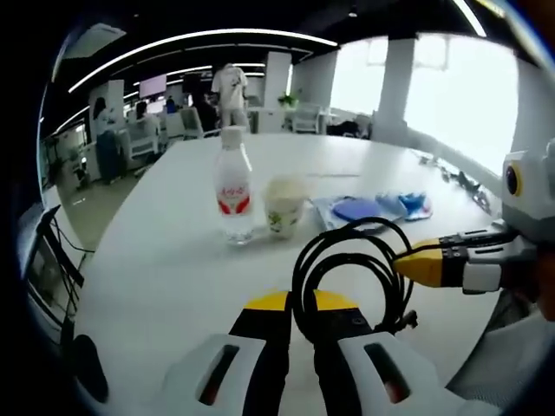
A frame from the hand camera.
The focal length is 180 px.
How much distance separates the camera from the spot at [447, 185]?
About 2.3 feet
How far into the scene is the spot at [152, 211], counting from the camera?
About 1.1 feet
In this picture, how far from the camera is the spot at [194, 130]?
About 6.1 feet
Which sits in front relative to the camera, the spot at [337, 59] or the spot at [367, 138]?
The spot at [367, 138]
